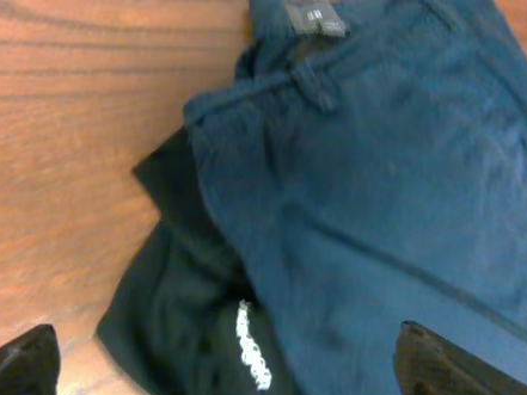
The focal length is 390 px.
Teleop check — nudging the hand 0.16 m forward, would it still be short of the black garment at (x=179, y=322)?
No
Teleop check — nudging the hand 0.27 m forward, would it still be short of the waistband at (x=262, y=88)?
No
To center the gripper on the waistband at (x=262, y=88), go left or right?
Right
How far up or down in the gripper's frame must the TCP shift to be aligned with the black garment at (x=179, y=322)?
Down 0.075 m
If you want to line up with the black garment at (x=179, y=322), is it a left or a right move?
Left
